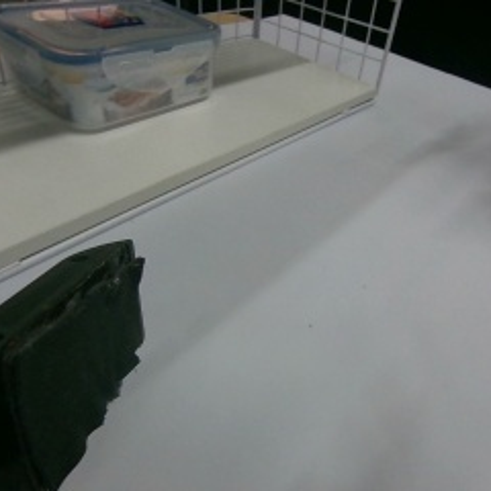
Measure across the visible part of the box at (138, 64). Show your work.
Actual size: about 12.3 cm
Opposite edges: (10, 67), (212, 63)
Size in pixels = sqrt((212 - 10)^2 + (67 - 63)^2) = 202 px
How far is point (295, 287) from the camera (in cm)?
22.1
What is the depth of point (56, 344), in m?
0.063
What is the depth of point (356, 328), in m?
0.207
